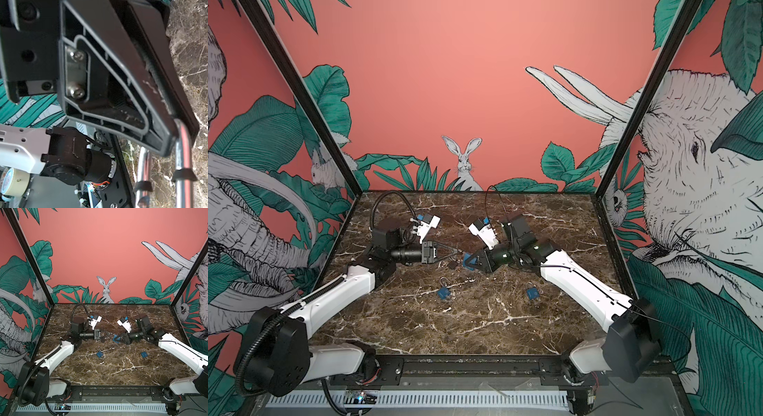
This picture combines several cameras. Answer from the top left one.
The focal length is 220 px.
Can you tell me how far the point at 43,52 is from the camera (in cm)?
13.5

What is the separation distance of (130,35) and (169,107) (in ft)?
0.159

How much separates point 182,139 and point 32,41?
0.292 ft

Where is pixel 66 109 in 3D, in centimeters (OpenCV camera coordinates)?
(-2.0, 0.4, 14.7)

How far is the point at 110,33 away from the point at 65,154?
0.340 m

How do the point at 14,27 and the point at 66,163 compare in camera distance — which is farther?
the point at 66,163

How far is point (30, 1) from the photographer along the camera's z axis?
0.117 meters

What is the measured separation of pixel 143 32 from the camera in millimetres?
116

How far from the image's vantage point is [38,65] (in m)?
0.138

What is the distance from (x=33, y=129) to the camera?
1.411 ft

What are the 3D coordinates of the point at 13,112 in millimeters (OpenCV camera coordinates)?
(-247, 29, 779)

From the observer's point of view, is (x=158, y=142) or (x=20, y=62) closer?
(x=158, y=142)

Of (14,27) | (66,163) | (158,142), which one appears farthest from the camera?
(66,163)

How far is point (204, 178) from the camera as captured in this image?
0.307 metres

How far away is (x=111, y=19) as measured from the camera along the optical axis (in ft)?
0.368

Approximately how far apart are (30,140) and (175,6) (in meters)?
0.437

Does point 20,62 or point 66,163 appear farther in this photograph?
point 66,163

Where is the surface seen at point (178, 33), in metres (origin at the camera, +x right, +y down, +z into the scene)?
(0.174, -0.158, 0.502)

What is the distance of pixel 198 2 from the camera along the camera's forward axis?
0.484 metres

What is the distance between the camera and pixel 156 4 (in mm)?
155

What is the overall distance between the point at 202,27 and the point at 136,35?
0.394 metres

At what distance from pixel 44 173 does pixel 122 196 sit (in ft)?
0.476

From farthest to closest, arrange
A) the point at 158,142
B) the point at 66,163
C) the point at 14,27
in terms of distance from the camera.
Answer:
the point at 66,163 → the point at 14,27 → the point at 158,142
